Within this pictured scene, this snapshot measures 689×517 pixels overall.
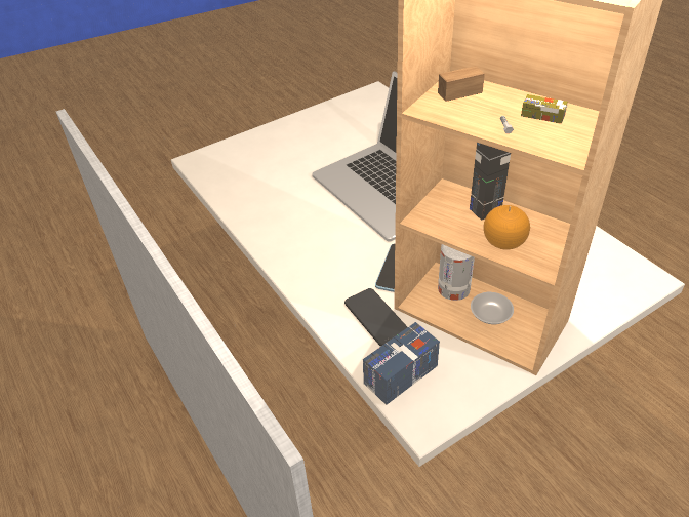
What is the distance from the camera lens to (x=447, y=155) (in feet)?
3.986

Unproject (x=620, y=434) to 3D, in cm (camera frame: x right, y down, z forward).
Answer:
(75.1, 47.8, 177.4)

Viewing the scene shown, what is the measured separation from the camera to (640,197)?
2497 mm

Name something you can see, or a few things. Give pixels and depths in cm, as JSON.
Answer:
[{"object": "bowl", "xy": [491, 308], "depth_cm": 130.4}, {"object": "block", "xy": [460, 83], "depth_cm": 101.8}, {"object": "box", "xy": [543, 109], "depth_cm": 96.7}]

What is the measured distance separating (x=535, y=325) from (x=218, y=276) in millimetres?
1302

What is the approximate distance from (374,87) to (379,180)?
48.5 cm

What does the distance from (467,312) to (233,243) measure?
4.248 feet

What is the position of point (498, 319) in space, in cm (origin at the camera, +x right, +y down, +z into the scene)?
(30.3, 12.0, 128.2)

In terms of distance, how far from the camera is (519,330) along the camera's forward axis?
126.4 cm

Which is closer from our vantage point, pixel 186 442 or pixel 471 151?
pixel 471 151

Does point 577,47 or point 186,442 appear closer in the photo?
point 577,47

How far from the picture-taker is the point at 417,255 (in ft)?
4.282

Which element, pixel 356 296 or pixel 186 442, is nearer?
pixel 356 296

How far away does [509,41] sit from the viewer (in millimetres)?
1008

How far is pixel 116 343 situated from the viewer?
2084 mm

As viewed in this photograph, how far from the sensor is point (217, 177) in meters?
1.686

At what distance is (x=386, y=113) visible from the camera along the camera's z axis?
1692 mm

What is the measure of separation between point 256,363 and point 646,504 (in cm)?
112.7
